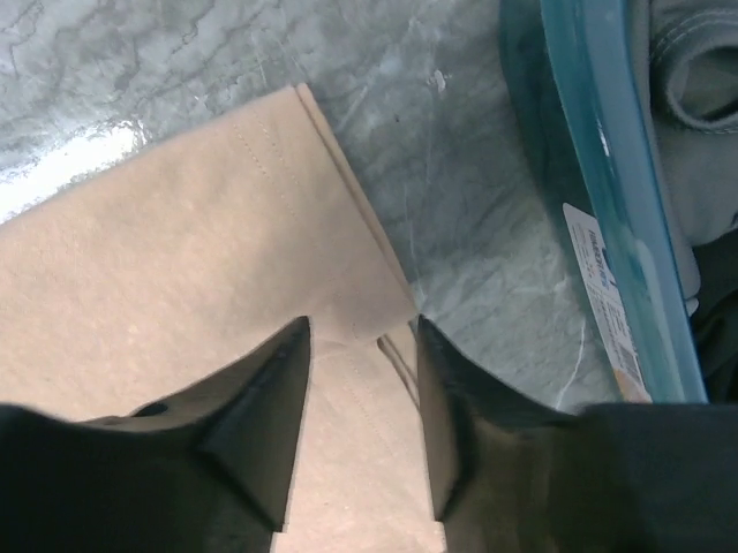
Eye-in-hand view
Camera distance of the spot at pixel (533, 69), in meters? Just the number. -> 0.149
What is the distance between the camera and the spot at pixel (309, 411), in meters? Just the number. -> 0.197
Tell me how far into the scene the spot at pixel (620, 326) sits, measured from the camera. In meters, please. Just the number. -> 0.163
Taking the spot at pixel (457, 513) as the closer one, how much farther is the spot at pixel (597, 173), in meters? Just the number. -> 0.024
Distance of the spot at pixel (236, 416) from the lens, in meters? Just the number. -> 0.077
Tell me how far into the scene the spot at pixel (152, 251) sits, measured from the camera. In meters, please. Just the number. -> 0.162
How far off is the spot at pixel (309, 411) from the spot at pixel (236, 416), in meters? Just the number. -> 0.125
